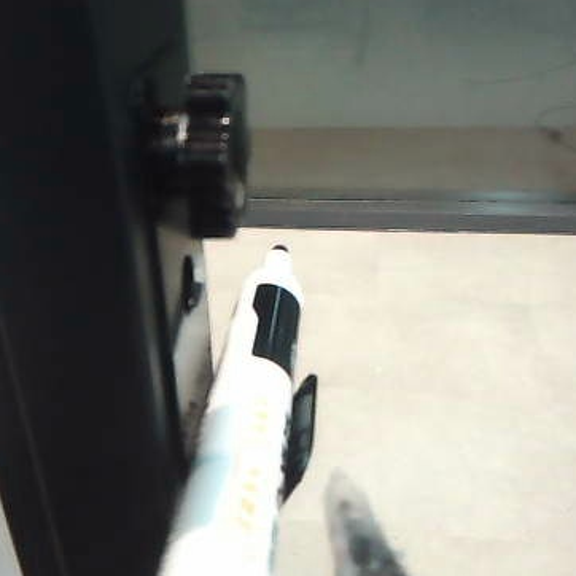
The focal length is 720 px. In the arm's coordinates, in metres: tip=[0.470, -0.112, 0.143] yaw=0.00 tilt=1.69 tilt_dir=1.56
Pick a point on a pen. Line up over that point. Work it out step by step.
Pen: pixel (239, 451)
Going straight down, the gripper lands at: (157, 516)
Offset right in the picture ≈ 0.011 m
Offset up in the picture ≈ 0.011 m
Picture right, in the arm's axes = (cos(yaw), sin(yaw)) = (cos(0.00), sin(0.00)) = (1.000, 0.000)
Picture up, in the arm's axes = (-sin(yaw), cos(yaw)) = (0.000, 1.000)
Move = offset right * picture right + offset up * picture up = 0.011 * (1.000, 0.000) + 0.011 * (0.000, 1.000) = (0.011, 0.011) m
New position = tip + move = (0.470, -0.112) + (0.011, 0.011) = (0.481, -0.101) m
Distance to move = sqrt(0.011^2 + 0.011^2) = 0.016 m
Lined up to begin with (within 0.02 m)? 0.016 < 0.02, so yes
